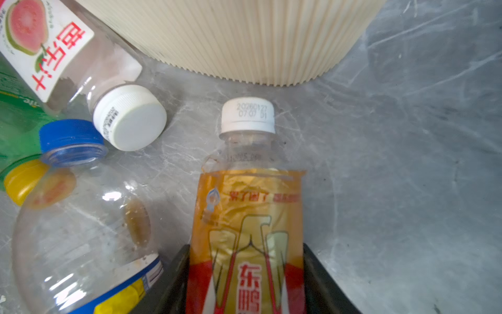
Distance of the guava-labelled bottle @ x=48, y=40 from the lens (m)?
0.108 meters
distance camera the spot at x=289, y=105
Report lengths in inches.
5.0 inches
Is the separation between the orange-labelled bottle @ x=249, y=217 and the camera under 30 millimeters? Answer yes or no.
No
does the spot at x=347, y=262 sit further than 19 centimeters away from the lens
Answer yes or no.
No
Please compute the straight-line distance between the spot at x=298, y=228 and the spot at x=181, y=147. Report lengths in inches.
4.0 inches
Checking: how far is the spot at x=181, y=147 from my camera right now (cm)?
13.9 centimeters
